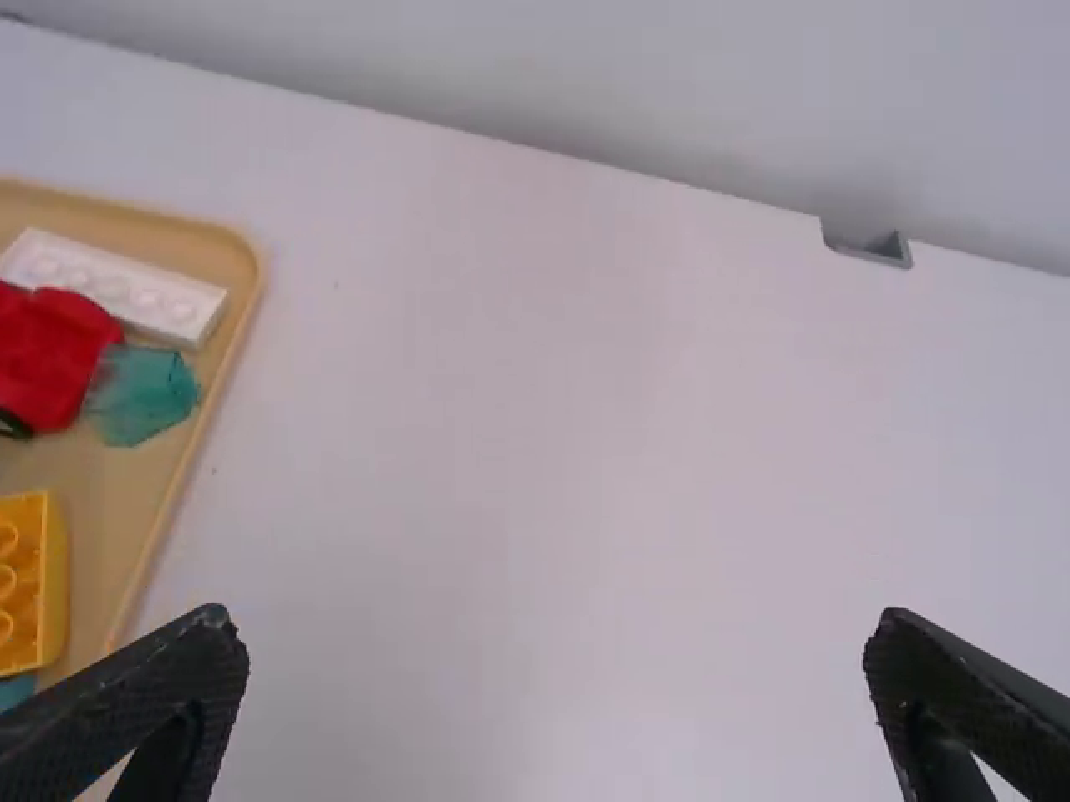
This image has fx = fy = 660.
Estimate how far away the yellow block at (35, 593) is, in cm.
24.1
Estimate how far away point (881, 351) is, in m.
0.402
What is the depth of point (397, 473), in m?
0.300
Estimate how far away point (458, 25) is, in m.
0.389
